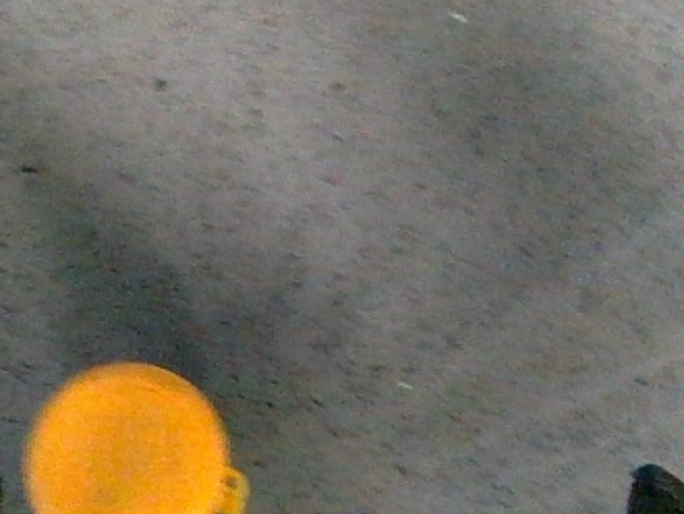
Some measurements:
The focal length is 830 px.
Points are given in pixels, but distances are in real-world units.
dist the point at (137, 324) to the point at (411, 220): 88 mm
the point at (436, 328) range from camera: 244 mm
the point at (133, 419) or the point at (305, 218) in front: the point at (133, 419)
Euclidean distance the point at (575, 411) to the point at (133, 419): 140 mm
